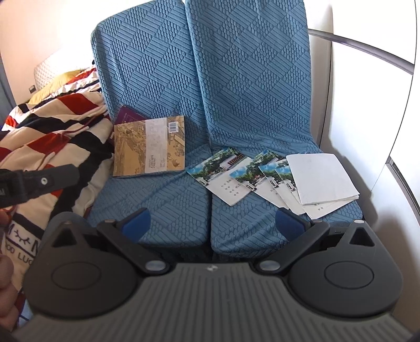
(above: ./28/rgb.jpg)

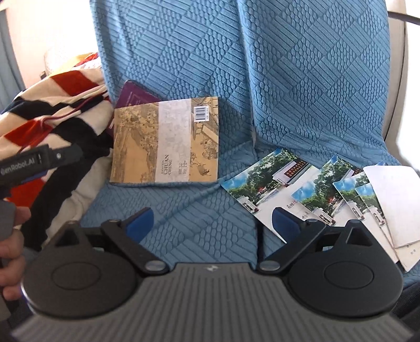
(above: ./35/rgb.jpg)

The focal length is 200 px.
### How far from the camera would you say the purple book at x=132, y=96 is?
412 mm

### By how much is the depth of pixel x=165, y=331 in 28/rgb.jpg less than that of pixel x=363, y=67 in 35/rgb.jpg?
263 mm

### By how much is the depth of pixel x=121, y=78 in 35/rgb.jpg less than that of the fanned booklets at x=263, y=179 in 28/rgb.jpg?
139 mm

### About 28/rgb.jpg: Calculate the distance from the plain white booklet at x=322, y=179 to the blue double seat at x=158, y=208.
452 mm

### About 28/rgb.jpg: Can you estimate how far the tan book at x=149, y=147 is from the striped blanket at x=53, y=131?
419 mm

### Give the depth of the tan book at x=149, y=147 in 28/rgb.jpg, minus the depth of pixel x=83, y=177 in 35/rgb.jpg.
249 mm

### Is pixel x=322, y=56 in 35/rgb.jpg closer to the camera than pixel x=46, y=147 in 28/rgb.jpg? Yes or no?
yes

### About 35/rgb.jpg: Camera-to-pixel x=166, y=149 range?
413 mm

